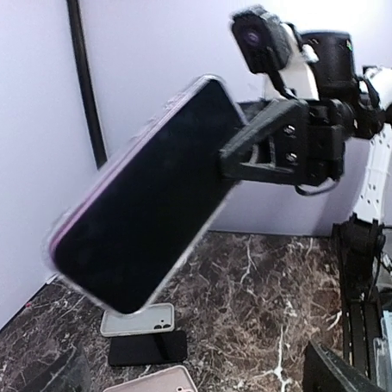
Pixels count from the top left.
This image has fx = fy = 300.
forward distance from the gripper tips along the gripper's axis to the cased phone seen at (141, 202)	8.2 cm
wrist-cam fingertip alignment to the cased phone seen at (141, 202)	left by 2.9 cm; up by 2.5 cm
